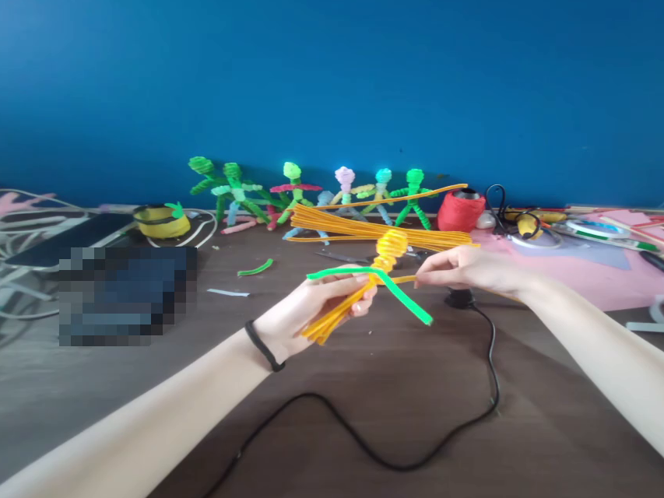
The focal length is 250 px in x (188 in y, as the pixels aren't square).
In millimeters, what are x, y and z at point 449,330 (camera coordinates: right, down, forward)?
(131, 120, 264)

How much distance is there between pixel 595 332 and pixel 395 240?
0.192m

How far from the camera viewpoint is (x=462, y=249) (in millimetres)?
251

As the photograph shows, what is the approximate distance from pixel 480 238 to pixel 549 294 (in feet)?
0.753

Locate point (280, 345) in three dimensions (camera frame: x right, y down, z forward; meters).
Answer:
(-0.037, 0.098, 0.205)

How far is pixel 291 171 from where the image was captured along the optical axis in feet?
1.288

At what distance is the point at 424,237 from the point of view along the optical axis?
15.62 inches

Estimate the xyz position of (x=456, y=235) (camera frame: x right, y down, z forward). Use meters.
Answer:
(0.206, -0.030, 0.385)

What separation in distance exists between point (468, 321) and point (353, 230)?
0.241m

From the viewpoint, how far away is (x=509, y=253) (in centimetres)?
35.4

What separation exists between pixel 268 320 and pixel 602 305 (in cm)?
40.4

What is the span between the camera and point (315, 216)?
41.6cm

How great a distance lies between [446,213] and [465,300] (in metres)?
0.198

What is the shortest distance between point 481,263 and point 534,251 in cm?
21.3

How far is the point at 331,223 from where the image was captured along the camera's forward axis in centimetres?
41.3

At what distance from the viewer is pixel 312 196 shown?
439mm

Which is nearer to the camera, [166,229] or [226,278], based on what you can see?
[226,278]

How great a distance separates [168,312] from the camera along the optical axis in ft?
1.058

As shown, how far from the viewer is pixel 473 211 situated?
0.363m
